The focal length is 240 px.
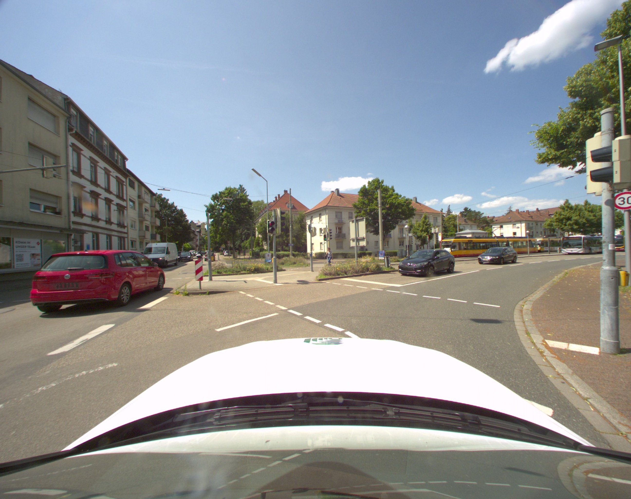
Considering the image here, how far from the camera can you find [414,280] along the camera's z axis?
10.9 m

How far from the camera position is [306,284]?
33.3ft

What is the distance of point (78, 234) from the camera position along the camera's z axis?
1796cm

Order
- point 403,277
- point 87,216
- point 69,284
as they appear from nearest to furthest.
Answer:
point 69,284, point 403,277, point 87,216

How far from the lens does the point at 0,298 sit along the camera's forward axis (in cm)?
902

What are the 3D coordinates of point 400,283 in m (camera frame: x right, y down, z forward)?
(3.43, 1.50, 10.08)

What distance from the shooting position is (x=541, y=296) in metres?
6.73

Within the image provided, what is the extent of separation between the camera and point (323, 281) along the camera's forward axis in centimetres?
1095

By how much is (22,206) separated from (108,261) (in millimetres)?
15979

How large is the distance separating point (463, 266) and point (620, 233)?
7.98 meters

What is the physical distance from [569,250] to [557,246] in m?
18.1

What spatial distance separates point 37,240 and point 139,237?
20973 millimetres

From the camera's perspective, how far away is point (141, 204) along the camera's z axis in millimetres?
36897

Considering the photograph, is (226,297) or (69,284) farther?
(226,297)

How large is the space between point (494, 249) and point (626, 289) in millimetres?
17000

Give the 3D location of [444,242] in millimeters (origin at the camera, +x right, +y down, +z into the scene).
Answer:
(19864, -965, 37628)

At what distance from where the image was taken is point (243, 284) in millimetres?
10273

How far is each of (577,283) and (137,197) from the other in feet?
156

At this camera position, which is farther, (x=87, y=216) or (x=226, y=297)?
(x=87, y=216)

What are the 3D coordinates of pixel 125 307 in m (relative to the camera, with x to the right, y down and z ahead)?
(-5.22, 1.57, 6.34)

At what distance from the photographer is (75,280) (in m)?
5.40

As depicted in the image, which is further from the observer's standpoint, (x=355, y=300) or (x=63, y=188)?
(x=63, y=188)

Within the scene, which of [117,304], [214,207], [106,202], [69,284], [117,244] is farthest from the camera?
[214,207]
